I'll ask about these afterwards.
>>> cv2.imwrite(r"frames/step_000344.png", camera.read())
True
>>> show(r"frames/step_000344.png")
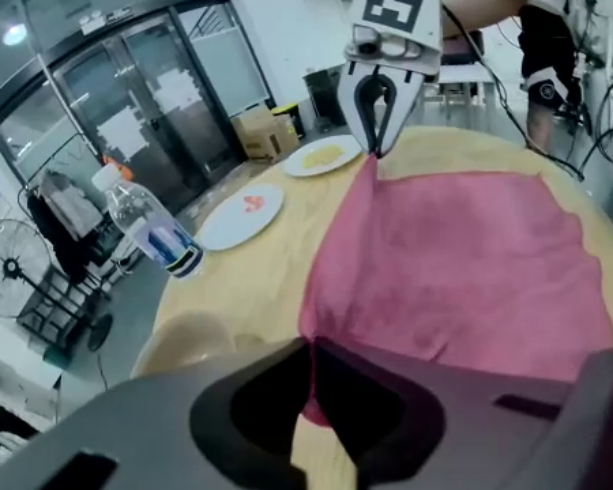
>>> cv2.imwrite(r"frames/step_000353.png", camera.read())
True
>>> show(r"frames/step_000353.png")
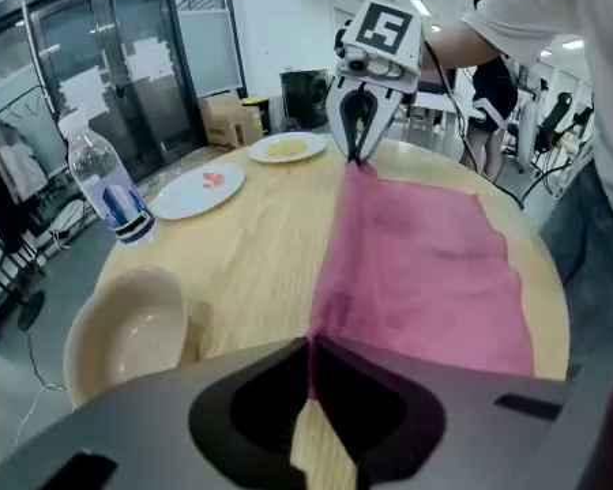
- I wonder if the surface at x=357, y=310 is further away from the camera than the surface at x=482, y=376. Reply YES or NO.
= YES
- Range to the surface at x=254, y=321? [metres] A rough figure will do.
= 0.16
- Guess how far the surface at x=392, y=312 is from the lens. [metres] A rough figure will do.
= 0.15
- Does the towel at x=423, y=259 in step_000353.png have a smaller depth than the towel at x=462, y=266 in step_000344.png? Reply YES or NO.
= NO
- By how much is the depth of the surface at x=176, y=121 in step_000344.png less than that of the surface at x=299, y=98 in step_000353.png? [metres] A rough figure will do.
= 0.35
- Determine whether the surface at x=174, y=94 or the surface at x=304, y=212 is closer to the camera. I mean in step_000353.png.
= surface at x=304, y=212
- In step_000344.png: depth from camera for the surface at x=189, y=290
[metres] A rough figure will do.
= 0.25
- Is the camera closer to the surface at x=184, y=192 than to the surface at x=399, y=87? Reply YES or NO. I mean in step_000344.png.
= NO
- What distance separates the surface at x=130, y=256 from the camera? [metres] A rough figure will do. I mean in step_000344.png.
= 2.04
